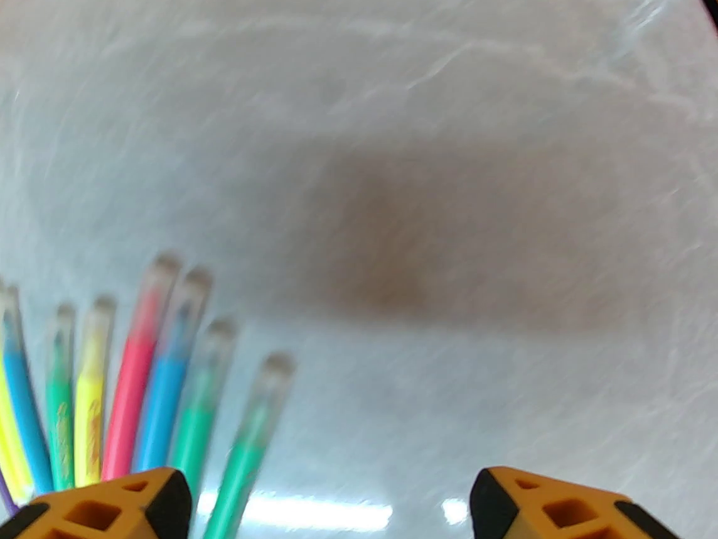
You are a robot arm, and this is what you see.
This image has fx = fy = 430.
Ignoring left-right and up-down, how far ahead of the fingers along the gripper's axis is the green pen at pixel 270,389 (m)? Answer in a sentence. In the pointing direction, the distance still to close between the jaws and the green pen at pixel 270,389 is 0.090 m.
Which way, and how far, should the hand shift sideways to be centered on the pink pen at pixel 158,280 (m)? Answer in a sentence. Compared with the fingertips, the pink pen at pixel 158,280 sits off to the side by 0.084 m left.
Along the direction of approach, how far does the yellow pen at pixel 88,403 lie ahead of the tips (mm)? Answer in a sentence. The fingertips would come level with the yellow pen at pixel 88,403 after a forward move of 79 mm.
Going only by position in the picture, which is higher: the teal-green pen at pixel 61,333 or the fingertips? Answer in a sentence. The teal-green pen at pixel 61,333 is higher in the picture.
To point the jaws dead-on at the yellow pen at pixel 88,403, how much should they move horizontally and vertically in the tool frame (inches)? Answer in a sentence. Aligning the claw with the yellow pen at pixel 88,403 in the end effector's frame takes 4.9 in left and 2.5 in down.
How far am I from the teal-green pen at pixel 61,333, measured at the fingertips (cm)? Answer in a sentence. The Euclidean distance from the gripper fingertips to the teal-green pen at pixel 61,333 is 18.9 cm.
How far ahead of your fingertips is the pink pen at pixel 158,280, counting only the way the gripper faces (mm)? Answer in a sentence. Looking down the gripper's axis, the fingertips are behind the pink pen at pixel 158,280 by 121 mm.
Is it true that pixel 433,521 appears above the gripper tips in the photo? No.
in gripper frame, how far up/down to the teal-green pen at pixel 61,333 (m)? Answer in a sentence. The up/down move of the end effector in its own frame that lines it up with the teal-green pen at pixel 61,333 is 0.039 m down.
